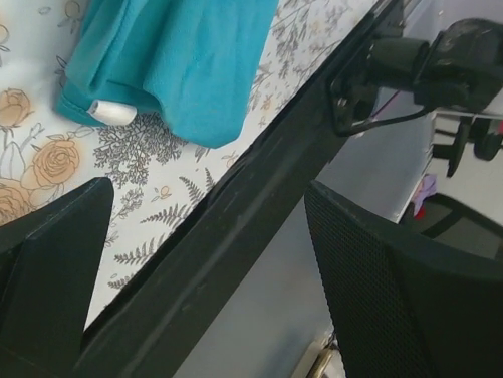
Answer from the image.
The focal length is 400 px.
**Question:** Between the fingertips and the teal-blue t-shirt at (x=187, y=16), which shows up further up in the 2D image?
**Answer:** the teal-blue t-shirt at (x=187, y=16)

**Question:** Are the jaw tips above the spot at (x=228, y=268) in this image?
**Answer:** yes

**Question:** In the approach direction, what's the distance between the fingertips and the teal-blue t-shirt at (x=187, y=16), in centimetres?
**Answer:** 9.5

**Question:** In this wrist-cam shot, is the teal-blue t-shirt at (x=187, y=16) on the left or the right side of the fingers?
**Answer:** left

